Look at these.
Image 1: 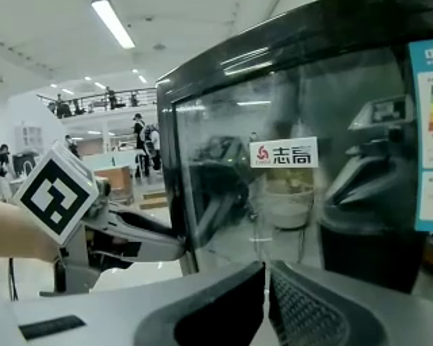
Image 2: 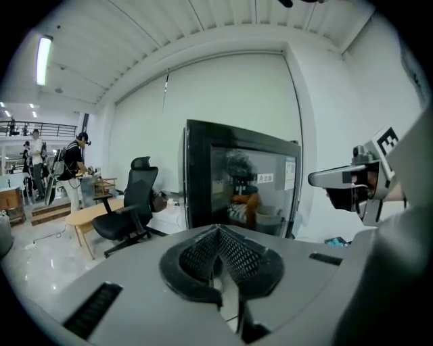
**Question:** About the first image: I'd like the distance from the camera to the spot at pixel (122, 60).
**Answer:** about 3671 millimeters

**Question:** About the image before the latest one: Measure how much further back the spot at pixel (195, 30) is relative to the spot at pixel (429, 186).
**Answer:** about 2913 millimeters

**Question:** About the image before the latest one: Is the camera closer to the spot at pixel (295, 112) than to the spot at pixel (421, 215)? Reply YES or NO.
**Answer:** NO

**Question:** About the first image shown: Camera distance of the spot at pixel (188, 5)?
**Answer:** about 2358 millimeters

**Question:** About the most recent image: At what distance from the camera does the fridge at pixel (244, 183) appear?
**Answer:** about 204 millimeters

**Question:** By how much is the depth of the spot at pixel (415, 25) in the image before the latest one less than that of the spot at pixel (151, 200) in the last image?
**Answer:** 1129 millimeters

